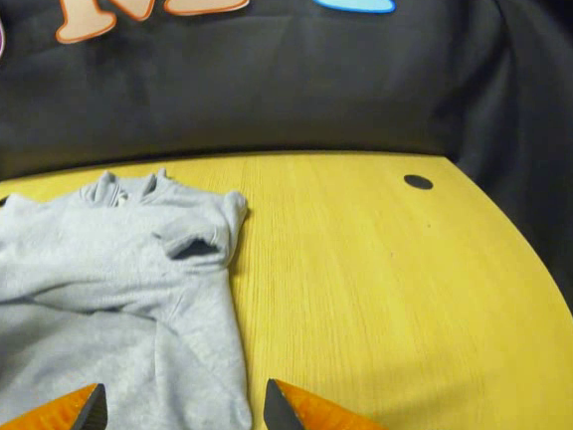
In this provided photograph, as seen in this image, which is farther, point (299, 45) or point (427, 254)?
point (299, 45)

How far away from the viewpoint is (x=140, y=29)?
458 mm

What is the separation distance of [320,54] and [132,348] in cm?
60.3

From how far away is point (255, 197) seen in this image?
485 millimetres

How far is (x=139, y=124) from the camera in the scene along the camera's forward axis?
566 millimetres

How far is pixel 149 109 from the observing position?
0.55 meters

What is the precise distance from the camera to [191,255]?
12.11 inches

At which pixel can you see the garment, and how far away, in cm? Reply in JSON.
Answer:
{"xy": [102, 308], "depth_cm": 25.2}

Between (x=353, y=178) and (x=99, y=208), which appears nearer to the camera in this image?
(x=99, y=208)

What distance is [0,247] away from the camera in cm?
27.8

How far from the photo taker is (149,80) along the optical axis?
51.9cm

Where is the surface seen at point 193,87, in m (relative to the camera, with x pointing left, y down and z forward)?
(0.153, -0.277, 0.542)

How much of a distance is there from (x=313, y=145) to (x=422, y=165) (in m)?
0.23

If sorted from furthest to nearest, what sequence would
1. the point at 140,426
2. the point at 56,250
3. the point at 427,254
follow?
1. the point at 427,254
2. the point at 56,250
3. the point at 140,426

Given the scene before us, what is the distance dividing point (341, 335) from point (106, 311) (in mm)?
223

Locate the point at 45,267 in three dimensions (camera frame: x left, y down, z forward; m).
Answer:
(0.265, 0.061, 0.277)

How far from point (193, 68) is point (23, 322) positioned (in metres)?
0.54

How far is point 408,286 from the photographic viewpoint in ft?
1.08
